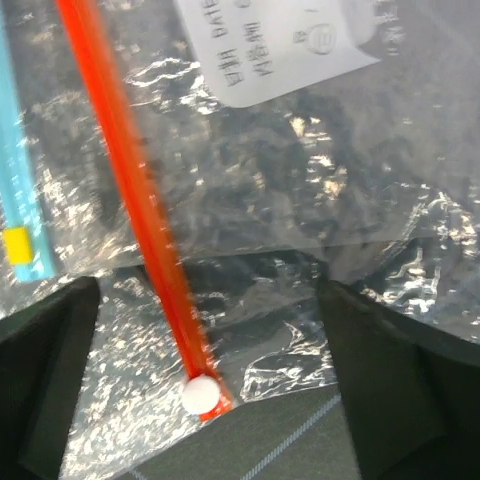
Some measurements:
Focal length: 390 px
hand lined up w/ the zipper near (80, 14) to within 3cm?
no
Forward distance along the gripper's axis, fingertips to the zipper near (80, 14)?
7cm
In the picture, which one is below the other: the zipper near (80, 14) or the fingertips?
the fingertips
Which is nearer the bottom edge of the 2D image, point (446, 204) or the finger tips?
the finger tips
